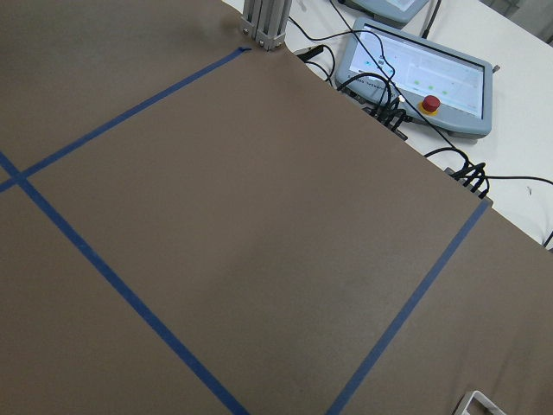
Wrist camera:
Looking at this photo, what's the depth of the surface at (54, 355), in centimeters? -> 34.8
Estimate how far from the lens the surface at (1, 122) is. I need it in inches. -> 17.9
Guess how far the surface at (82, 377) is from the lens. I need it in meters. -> 0.344
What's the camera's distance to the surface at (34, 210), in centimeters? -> 41.0
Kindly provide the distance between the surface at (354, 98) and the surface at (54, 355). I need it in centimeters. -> 59.9
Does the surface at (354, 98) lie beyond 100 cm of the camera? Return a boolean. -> false
